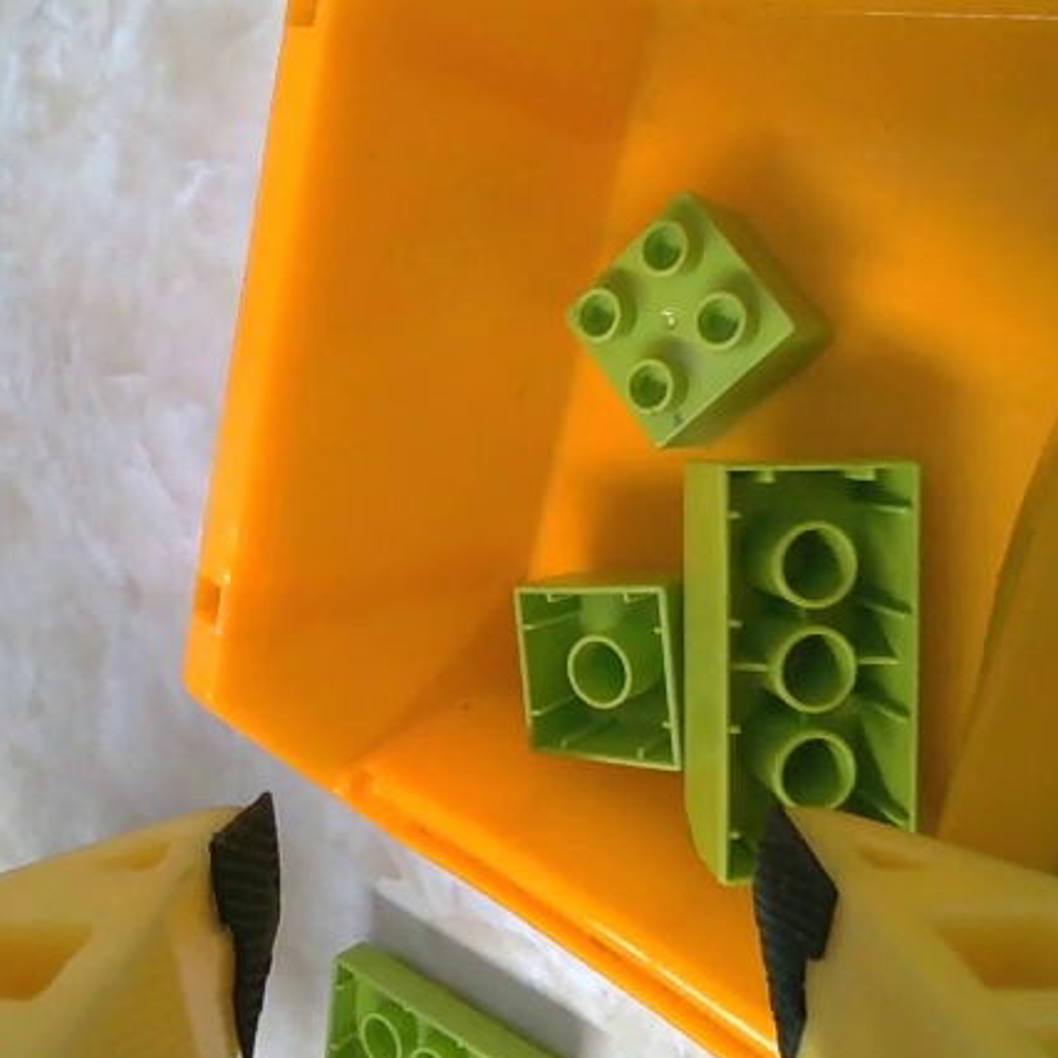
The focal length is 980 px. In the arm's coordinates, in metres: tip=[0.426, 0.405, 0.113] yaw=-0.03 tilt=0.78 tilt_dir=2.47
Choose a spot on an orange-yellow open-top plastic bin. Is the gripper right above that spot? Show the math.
Orange-yellow open-top plastic bin: at (434, 253)
Spot straight below the gripper: (781, 720)
Gap right in the picture ≈ -0.050 m
Gap up in the picture ≈ 0.072 m
Picture right, in the arm's axes = (cos(yaw), sin(yaw)) = (cos(-0.03), sin(-0.03)) = (1.000, -0.030)
Picture up, in the arm's axes = (-sin(yaw), cos(yaw)) = (0.030, 1.000)
Move = gap right · picture right + gap up · picture up = -0.050 · (1.000, -0.030) + 0.072 · (0.030, 1.000) = (-0.048, 0.073) m
Target = tip + move = (0.426, 0.405) + (-0.048, 0.073) = (0.378, 0.478) m
Distance to move = √((-0.048)² + 0.073²) = 0.087 m
Lined up (within 0.02 m)? 0.087 ≥ 0.02, so no
